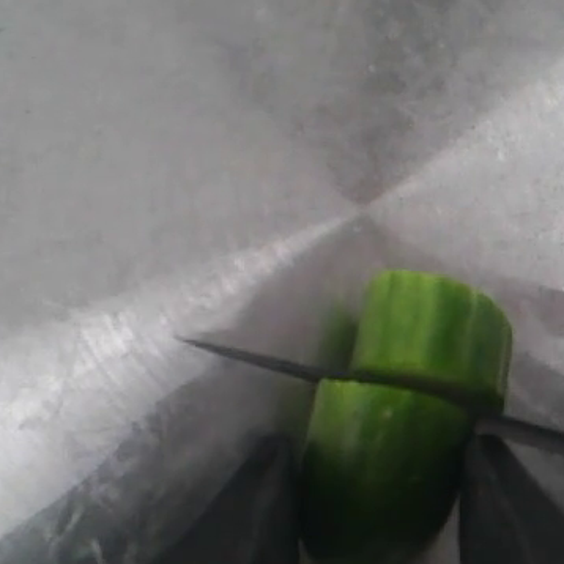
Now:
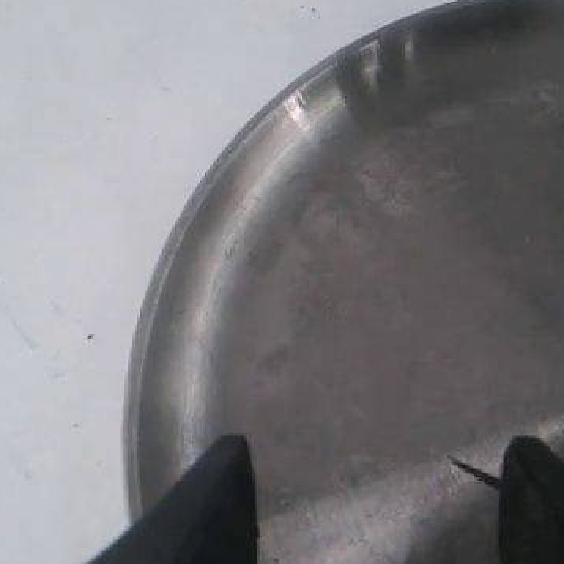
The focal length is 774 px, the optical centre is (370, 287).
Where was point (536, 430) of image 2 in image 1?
[230, 267]
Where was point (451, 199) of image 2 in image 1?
out of view
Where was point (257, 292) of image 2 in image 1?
out of view
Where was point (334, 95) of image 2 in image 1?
out of view
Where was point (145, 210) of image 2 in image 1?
out of view
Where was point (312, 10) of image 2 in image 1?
out of view
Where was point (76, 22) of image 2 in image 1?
out of view
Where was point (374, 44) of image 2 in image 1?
out of view
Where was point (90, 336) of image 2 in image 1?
out of view
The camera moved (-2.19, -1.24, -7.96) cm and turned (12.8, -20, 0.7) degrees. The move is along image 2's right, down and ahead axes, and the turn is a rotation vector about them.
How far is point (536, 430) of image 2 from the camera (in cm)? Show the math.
In image 1: (230, 267)
Lens distortion: small
Corrected for the turn = (230, 267) rotated by (-12.8, 20, -0.7) degrees = (505, 444)
Parallax in x = 505 − 536 = -31 px
Pixels from centre = 505 − 370 = 135 px
Depth = (focal length × move right − pixels from centre × move ahead) ÷ parallax = (774 × (-2.19) − 135 × (-7.96)) ÷ (-31) = (-1695.06 − (-1074.6)) ÷ (-31) = -620.46 ÷ (-31) = 20.0 cm
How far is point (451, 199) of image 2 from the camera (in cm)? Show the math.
In image 1: out of view, so can't triangulate
Estimated depth ≈ 23.4 cm
